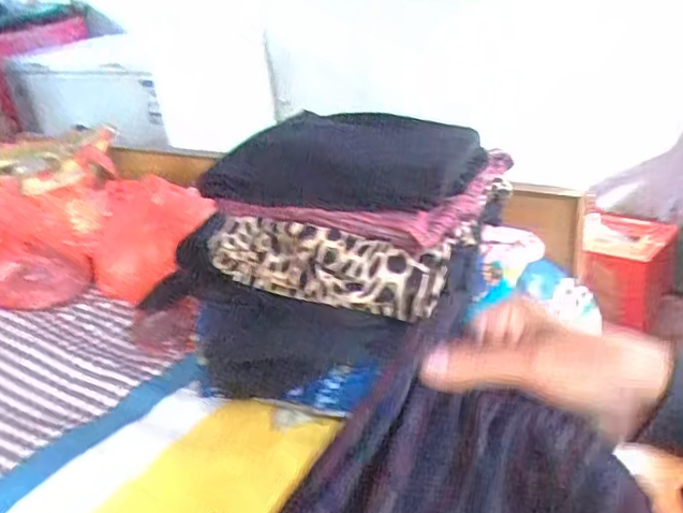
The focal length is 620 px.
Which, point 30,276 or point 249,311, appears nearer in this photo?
point 249,311

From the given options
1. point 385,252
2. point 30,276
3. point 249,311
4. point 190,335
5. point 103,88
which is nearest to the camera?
point 385,252

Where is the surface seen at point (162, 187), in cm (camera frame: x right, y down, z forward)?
(-33.3, -12.9, 115.0)

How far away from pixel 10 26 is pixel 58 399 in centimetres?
155.2

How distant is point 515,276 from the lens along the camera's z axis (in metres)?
0.923

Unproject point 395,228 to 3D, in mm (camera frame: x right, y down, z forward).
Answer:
(57, -30, 658)

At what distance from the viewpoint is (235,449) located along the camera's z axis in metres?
0.755

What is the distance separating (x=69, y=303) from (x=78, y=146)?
0.377 m

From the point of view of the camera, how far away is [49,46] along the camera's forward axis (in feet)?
6.516

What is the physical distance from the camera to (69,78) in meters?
1.654

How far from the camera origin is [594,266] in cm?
161.3

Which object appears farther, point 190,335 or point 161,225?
point 161,225

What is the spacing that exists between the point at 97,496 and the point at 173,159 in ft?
2.474

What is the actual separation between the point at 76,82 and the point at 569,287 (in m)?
1.348

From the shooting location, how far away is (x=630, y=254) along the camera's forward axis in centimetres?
162.7

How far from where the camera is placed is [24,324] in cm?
102.0

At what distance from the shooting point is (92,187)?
1.252 meters

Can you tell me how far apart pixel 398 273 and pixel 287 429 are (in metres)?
0.249

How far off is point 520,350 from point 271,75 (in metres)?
1.962

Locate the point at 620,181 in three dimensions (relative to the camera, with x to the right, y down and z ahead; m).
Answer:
(0.847, -0.226, 1.882)

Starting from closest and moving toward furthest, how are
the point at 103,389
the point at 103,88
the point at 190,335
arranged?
the point at 103,389, the point at 190,335, the point at 103,88

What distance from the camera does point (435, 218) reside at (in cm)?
65.0

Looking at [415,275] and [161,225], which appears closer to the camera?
[415,275]
